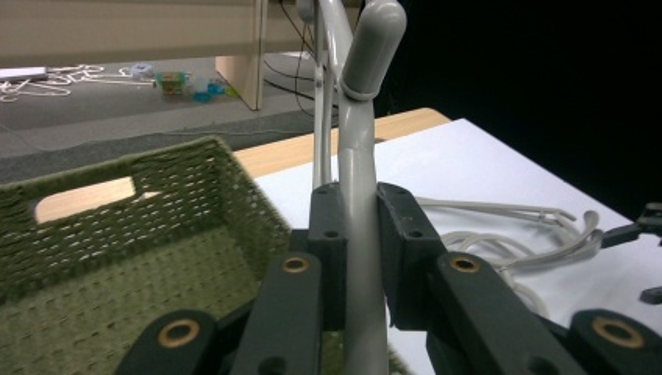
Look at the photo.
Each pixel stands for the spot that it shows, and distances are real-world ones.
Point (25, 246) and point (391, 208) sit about 14.4 inches from each other.
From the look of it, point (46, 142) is 56.1 inches from the camera.
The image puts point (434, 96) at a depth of 55.9 inches.
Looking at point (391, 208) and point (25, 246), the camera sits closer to point (391, 208).
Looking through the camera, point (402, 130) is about 28.3 inches away.
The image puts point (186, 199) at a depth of 15.1 inches.
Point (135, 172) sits 13.0 inches from the camera.
